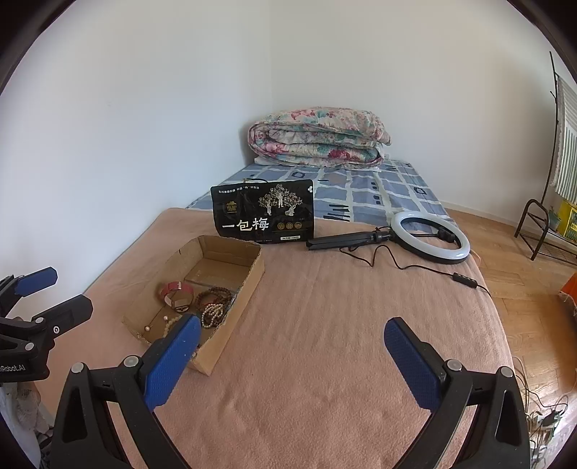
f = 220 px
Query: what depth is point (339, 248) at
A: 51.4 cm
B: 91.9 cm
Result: A
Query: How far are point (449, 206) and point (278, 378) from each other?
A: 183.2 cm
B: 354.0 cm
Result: A
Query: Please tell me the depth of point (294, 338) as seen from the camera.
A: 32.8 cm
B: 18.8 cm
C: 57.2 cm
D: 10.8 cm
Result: A
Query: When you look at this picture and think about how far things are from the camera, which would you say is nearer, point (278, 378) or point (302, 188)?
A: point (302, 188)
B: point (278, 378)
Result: B
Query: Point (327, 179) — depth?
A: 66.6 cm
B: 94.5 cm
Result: B
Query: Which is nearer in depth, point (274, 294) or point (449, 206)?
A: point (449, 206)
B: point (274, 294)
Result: B
